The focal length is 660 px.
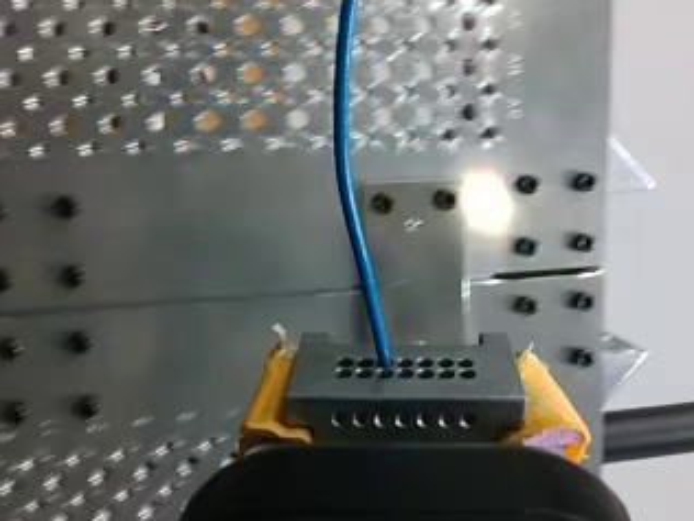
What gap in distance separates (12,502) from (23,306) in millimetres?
93

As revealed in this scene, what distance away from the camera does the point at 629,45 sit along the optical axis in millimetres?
342

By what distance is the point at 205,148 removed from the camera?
0.998 ft

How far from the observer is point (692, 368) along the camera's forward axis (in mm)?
383

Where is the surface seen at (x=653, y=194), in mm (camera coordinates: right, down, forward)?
(171, -37, 359)

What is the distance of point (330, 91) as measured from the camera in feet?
1.005

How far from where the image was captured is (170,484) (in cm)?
32.4

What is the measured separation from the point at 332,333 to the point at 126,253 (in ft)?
0.329

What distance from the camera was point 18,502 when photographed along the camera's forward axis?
1.038 ft

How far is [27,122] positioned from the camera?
0.972 feet

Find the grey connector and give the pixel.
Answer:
(405, 388)

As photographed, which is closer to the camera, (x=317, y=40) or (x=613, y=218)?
(x=317, y=40)

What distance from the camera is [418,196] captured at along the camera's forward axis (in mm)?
311

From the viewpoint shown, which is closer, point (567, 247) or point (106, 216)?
point (106, 216)

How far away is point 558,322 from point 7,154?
26.6 cm

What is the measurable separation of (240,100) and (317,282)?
0.294 feet

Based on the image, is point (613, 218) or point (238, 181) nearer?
point (238, 181)

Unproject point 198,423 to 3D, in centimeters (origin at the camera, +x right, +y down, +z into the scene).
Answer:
(-7.0, 7.8, 32.0)
